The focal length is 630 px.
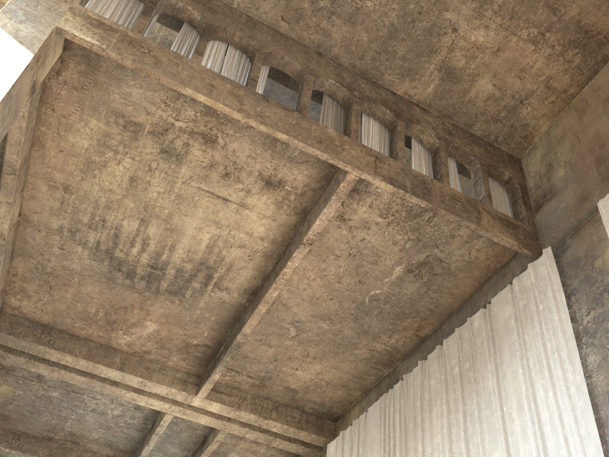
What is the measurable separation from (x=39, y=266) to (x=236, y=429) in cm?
602

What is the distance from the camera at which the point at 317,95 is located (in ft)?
38.9

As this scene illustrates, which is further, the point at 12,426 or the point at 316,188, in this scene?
the point at 12,426

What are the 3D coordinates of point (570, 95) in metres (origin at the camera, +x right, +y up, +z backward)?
(4.72, 2.33, -11.65)

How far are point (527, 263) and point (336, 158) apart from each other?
3.92 m

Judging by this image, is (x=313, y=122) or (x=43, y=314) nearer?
(x=313, y=122)

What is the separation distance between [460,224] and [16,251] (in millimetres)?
8307

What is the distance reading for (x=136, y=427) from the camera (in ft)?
53.7

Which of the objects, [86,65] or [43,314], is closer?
[86,65]

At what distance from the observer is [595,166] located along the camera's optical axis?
1029 cm

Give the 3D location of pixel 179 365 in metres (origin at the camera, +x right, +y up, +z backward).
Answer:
(-2.90, -3.15, -14.35)

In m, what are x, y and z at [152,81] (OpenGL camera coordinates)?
(-2.21, 2.11, -9.67)

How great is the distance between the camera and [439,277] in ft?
38.7

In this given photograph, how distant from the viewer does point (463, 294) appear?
1203cm

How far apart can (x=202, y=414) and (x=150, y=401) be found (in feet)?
4.06

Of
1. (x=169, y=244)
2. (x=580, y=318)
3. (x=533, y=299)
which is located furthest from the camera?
(x=169, y=244)

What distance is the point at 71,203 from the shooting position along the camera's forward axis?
11365 mm

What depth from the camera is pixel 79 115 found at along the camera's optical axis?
33.4 ft

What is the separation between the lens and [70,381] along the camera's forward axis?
46.6 ft

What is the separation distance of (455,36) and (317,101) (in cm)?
257

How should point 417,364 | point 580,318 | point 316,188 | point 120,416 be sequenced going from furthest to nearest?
point 120,416 → point 417,364 → point 316,188 → point 580,318

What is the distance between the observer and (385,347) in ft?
43.6

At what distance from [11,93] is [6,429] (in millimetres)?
12784
